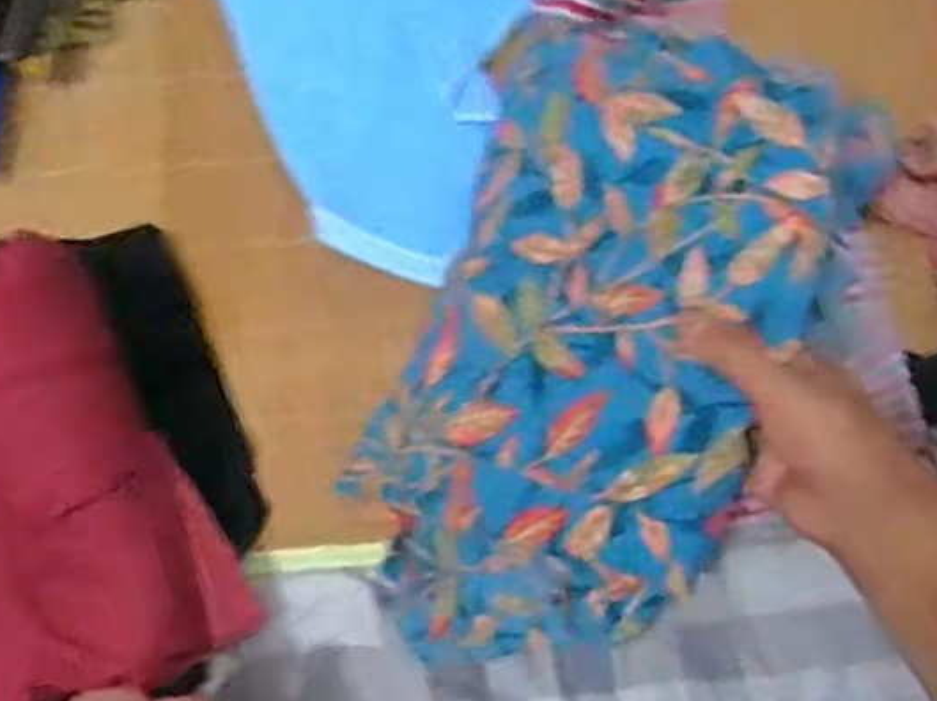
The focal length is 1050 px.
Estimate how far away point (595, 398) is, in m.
0.477
